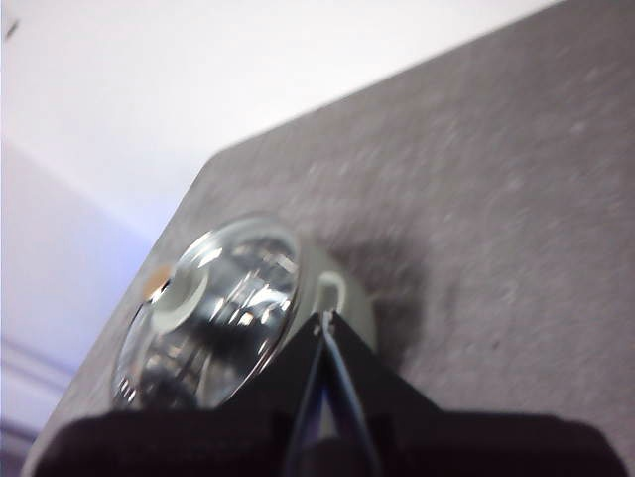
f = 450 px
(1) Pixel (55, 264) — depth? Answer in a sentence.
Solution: The camera is separated from pixel (55, 264) by 121.3 centimetres.
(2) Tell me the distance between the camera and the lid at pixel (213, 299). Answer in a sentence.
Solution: The lid at pixel (213, 299) appears at a camera distance of 49.4 centimetres.
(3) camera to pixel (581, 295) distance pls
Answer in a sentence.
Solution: The range from the camera to pixel (581, 295) is 35.9 centimetres.
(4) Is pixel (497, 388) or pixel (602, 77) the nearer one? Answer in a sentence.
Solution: Measured from the camera, the closer of pixel (497, 388) and pixel (602, 77) is pixel (497, 388).
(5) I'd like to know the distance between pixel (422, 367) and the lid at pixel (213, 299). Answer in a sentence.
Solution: Between pixel (422, 367) and the lid at pixel (213, 299), the distance is 23.3 centimetres.
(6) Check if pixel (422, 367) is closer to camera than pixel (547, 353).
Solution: nope
